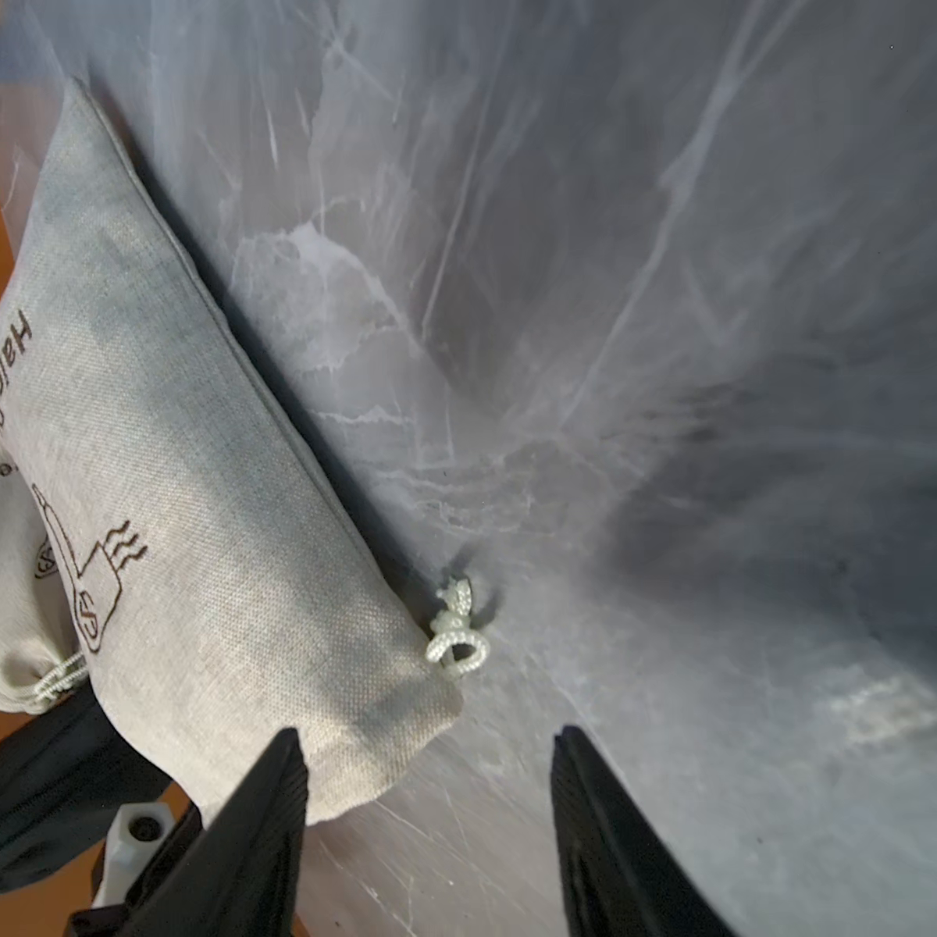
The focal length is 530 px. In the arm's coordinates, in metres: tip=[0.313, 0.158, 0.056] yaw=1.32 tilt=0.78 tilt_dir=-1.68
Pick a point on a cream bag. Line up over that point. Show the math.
Cream bag: pixel (244, 622)
Where the gripper would land: (567, 612)
Offset right in the image ≈ -0.071 m
Offset up in the image ≈ -0.022 m
Image right, in the arm's axes = (cos(yaw), sin(yaw)) = (cos(1.32), sin(1.32)) = (0.248, 0.969)
Image up, in the arm's axes = (-sin(yaw), cos(yaw)) = (-0.969, 0.248)
Move = offset right · image right + offset up · image up = -0.071 · (0.248, 0.969) + (-0.022) · (-0.969, 0.248) = (0.004, -0.074) m
Goal = tip + move = (0.313, 0.158) + (0.004, -0.074) = (0.317, 0.084) m
Length of the move = √(0.004² + (-0.074)²) = 0.074 m
Already lined up (within 0.02 m)? 0.074 ≥ 0.02, so no
